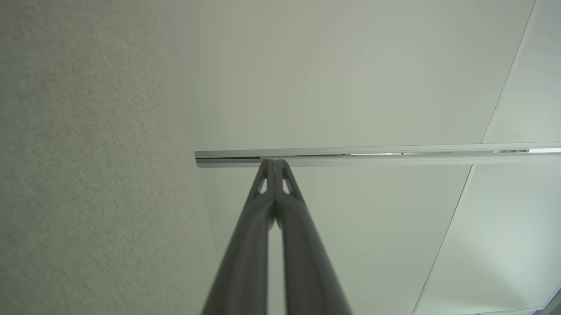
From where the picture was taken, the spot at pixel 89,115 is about 17 centimetres away.
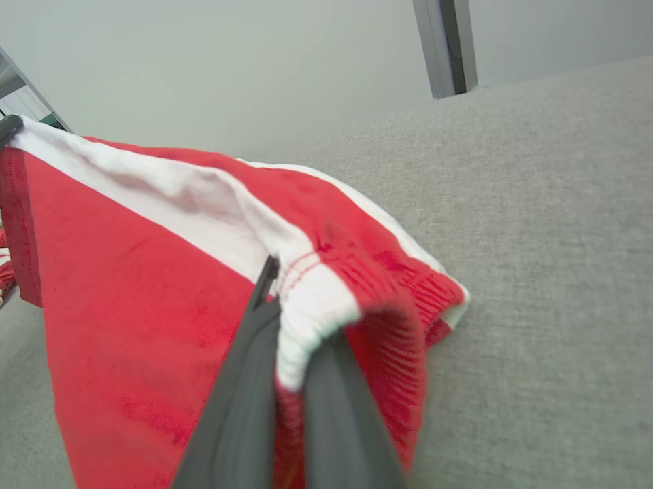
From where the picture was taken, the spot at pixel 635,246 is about 13 centimetres away.
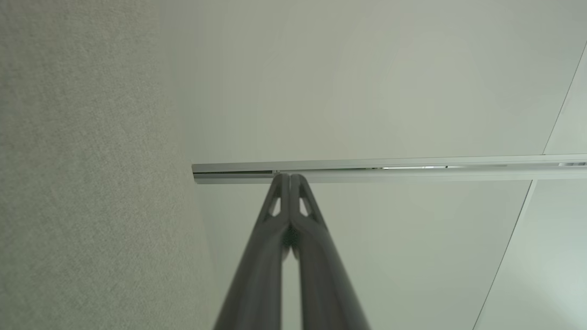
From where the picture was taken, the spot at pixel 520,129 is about 63 centimetres away.
